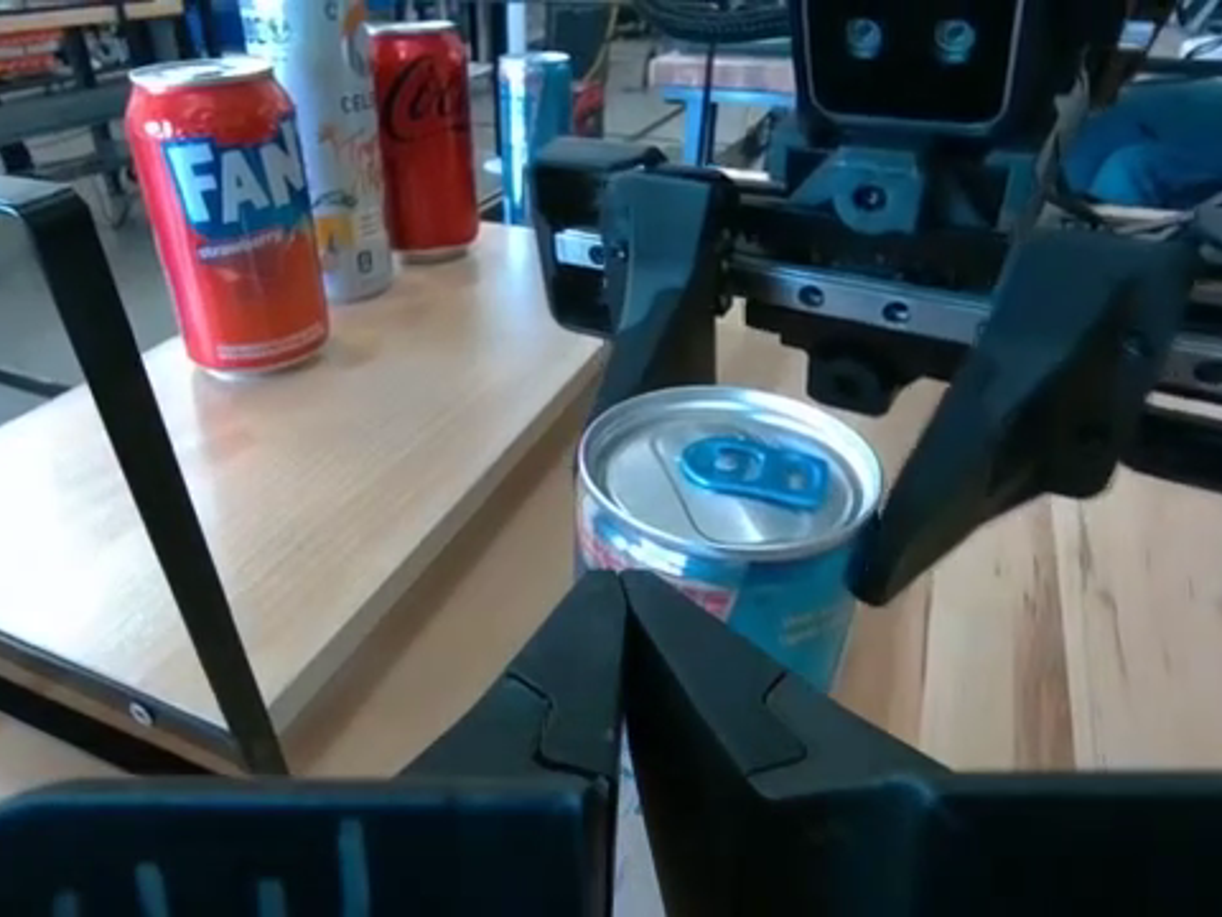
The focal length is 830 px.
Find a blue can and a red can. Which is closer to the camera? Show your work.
Blue can: pixel (533, 75), depth ≈ 58.9 cm
Red can: pixel (212, 128), depth ≈ 31.2 cm
Comparison: 31.2 < 58.9
Answer: red can
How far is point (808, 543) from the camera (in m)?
0.12
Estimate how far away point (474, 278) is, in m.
0.47
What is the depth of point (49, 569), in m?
0.26
